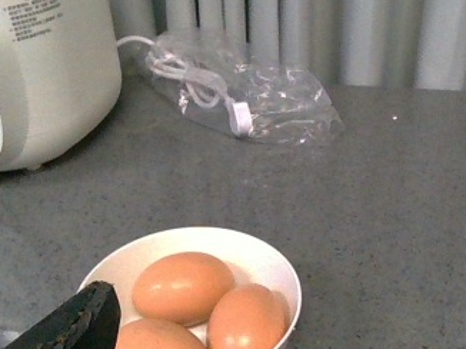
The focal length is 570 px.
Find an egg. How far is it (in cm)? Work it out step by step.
Pixel: (182, 286)
Edges: (139, 277), (221, 295)
Size in pixels = sqrt((221 - 139)^2 + (295 - 277)^2) = 84 px
Actual size: about 4.9 cm
Distance from the camera = focal length * actual size / size in pixels = 570 * 4.9 / 84 = 33.2 cm
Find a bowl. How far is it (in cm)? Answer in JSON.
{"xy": [255, 262], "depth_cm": 34.2}
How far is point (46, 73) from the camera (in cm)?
44.1
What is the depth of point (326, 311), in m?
0.357
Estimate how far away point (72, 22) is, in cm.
45.8
